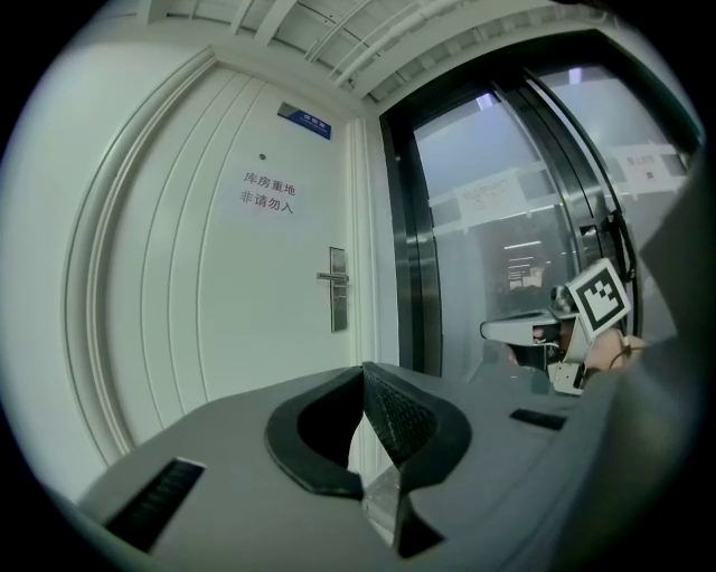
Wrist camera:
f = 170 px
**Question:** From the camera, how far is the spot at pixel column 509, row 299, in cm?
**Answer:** ~60.3 cm

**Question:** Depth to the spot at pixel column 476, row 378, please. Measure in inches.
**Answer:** ~26.1 in

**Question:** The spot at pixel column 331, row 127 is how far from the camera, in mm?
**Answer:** ~733 mm

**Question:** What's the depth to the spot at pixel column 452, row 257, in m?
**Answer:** ~0.808 m

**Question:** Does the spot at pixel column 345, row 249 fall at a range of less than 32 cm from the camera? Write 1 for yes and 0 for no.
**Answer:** 0

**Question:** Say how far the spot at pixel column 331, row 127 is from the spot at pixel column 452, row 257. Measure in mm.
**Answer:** ~977 mm

